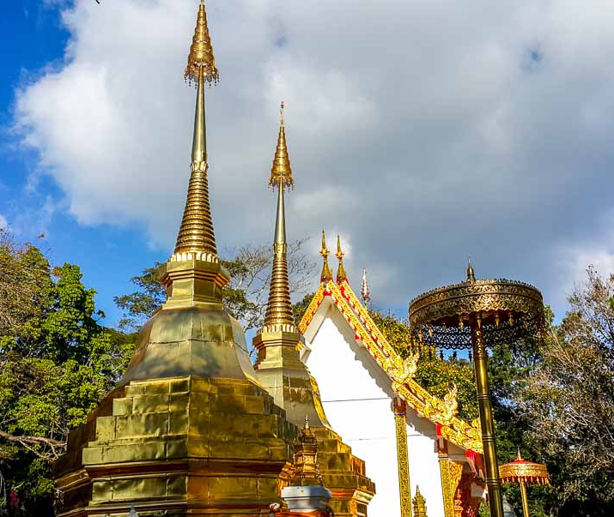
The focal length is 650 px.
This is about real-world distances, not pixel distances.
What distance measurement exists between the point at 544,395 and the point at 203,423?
1830cm

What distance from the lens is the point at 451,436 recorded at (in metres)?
13.6

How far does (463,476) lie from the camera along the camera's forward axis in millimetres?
14626

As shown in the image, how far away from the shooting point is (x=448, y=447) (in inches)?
552

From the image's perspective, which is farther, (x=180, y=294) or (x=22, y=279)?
(x=22, y=279)

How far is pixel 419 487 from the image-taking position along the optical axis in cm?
1391

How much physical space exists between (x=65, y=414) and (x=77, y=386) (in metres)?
0.75

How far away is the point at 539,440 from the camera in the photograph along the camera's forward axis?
81.4 ft

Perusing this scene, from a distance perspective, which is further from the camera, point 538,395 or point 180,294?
point 538,395

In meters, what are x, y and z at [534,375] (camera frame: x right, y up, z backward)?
(8.53, -4.41, -24.35)

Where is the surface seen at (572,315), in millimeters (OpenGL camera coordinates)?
(8925, -1909, -21873)

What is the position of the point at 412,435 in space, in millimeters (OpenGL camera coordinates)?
(2332, -3927, -14326)

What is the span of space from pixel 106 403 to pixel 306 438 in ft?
9.86

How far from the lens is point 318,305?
15976 millimetres

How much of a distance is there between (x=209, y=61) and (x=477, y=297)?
6.53 meters

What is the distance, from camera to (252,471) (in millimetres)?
7609

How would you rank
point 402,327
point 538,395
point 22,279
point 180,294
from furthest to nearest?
point 402,327 > point 538,395 > point 22,279 > point 180,294

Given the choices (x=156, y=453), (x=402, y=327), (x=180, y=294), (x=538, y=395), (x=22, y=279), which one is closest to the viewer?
(x=156, y=453)

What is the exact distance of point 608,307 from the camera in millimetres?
20644

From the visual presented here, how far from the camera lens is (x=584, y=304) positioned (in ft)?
69.9

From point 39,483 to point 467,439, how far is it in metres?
11.2

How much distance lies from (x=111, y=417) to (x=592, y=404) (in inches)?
710

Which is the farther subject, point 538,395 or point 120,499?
point 538,395
